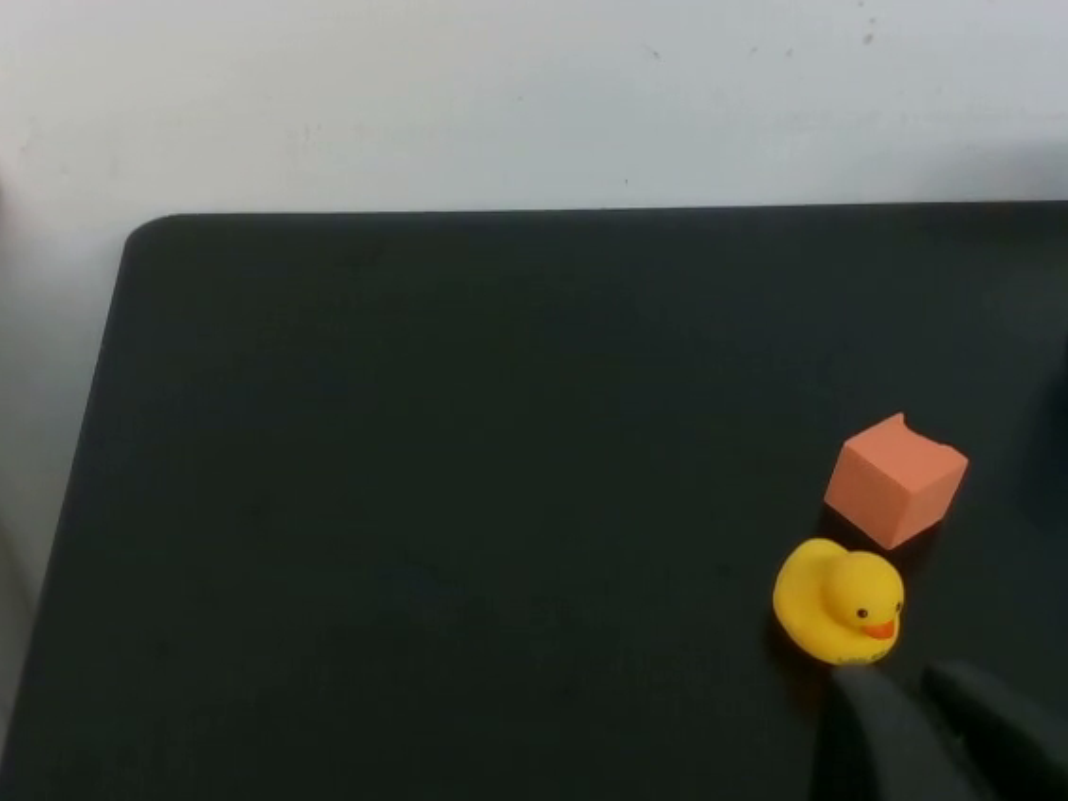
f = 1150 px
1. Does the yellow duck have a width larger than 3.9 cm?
Yes
